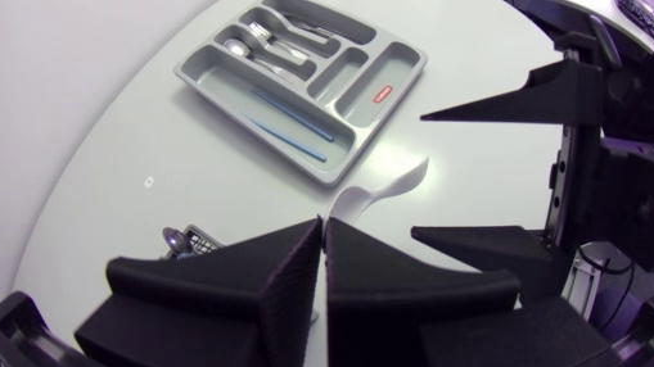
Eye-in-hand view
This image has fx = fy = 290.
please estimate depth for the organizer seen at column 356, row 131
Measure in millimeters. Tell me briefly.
Depth: 385 mm.
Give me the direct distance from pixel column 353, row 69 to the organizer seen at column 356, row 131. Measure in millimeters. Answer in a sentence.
They're about 140 mm apart.
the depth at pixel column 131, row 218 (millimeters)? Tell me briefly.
Maybe 402 mm.
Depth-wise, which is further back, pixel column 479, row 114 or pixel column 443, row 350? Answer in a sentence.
Pixel column 479, row 114 is deeper.
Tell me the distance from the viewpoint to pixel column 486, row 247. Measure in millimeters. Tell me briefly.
129 mm or so.
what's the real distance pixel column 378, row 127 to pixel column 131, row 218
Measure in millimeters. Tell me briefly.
419 mm
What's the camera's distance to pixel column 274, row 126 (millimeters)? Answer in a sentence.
It's about 440 mm away.
